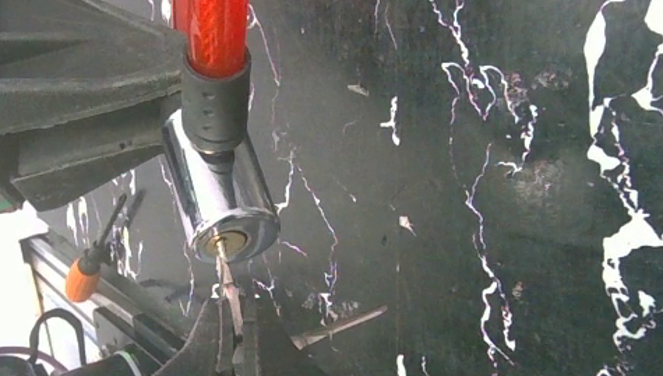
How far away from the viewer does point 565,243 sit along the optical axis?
17.1cm

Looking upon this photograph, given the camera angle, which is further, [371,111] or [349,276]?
[349,276]

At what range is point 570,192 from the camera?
0.168m

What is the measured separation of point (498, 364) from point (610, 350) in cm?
3.7

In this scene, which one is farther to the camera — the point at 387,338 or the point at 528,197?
the point at 387,338

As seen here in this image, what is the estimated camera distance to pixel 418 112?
201 mm

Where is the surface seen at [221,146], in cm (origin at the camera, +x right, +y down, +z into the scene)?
(-2.8, -1.1, 15.3)

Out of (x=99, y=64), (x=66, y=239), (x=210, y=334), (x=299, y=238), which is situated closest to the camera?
(x=210, y=334)

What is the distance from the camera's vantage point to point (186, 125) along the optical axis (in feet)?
0.499

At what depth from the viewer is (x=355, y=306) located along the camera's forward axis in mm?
243

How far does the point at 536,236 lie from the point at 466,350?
49 millimetres

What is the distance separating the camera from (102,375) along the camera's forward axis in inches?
16.04

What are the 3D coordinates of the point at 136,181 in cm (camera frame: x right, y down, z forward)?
(-12.8, -0.5, 38.5)

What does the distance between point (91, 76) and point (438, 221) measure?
117 mm

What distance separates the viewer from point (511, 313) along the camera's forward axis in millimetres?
188

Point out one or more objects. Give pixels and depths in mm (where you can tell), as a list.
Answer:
- key (228, 277)
- chrome cylinder (217, 192): 152 mm

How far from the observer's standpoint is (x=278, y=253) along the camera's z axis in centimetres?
27.7

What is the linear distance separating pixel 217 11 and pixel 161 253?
0.281 meters
